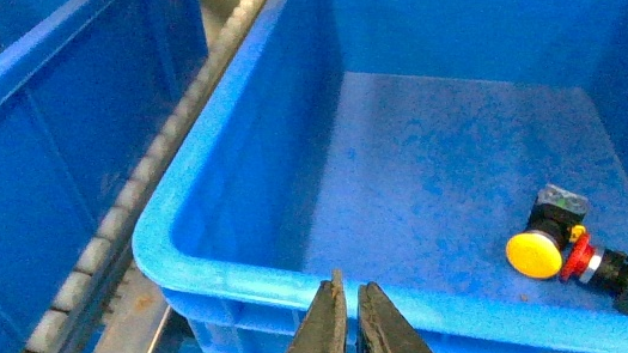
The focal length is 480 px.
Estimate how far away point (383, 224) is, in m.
0.417
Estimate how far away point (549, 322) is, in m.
0.148
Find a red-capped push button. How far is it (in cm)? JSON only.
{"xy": [584, 259], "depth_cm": 33.8}
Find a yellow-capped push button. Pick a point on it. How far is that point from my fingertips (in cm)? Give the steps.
Where the fingertips would meet: at (350, 299), depth: about 10.0 cm
Yellow-capped push button: at (542, 245), depth: about 34.6 cm
Ahead = object depth - fingertip depth = 34.6 - 10.0 = 24.6 cm
Right of the fingertips: about 15.9 cm
Down from the fingertips: about 1.7 cm
Distance = sqrt(ahead^2 + right^2 + down^2) = sqrt(24.6^2 + 15.9^2 + 1.7^2) = 29.3 cm
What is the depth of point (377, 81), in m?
0.591
